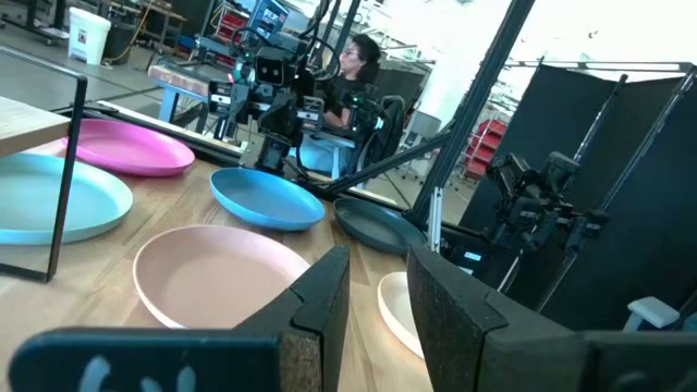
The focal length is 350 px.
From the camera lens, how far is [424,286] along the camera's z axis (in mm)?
88

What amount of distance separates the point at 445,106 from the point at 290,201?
4.24 metres

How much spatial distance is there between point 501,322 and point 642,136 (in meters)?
2.07

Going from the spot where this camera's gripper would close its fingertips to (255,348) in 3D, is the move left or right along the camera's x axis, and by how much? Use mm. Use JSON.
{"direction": "left", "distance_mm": 19}

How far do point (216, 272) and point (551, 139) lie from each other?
240.9 centimetres

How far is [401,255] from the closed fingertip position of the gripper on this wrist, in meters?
0.56

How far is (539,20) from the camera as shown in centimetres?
364.9

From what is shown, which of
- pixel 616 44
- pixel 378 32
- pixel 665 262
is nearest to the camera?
pixel 665 262

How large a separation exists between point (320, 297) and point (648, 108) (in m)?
2.19

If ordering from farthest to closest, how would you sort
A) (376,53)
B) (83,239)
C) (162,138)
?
1. (376,53)
2. (162,138)
3. (83,239)

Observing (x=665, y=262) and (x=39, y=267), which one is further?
(x=665, y=262)

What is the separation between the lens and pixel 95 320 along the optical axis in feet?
0.93

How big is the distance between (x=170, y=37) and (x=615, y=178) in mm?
5076

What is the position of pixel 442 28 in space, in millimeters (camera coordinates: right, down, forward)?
(1134, -2100, 4328)

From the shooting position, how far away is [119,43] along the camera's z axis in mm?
4560

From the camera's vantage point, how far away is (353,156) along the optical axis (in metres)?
2.28

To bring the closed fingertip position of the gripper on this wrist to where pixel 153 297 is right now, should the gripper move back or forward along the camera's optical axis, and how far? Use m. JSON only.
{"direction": "forward", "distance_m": 0.217}

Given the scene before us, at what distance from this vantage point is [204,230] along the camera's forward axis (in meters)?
0.43

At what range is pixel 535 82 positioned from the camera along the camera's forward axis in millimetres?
2488

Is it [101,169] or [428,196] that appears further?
[428,196]

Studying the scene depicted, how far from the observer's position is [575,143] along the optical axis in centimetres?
212.3

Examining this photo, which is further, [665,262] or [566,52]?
[566,52]

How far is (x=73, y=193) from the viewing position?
43.2 centimetres

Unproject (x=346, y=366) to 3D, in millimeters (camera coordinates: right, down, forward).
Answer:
(-4, 165, 347)

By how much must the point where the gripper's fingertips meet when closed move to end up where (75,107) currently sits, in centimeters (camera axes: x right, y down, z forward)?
(-21.1, -8.6, 14.5)

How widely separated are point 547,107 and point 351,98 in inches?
53.38

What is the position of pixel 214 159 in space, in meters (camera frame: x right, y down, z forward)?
(-0.284, -0.082, 0.731)
